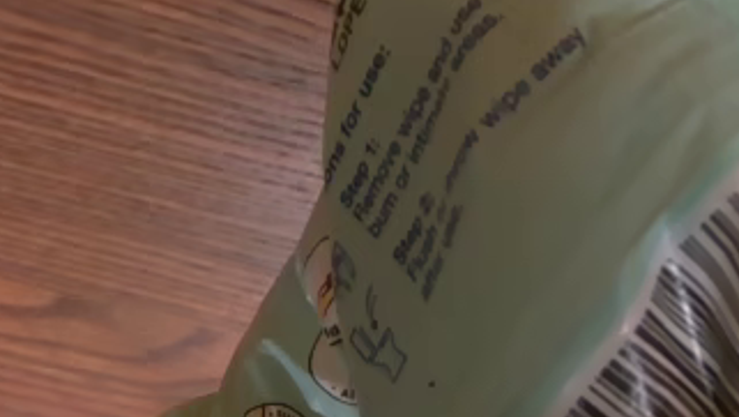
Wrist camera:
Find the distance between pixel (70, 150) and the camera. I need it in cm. 19.1cm
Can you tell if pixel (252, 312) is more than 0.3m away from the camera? No
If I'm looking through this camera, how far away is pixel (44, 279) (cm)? 22.0cm
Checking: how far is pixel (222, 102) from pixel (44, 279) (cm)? 8.5cm
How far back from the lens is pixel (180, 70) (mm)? 171mm
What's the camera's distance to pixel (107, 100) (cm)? 18.0cm
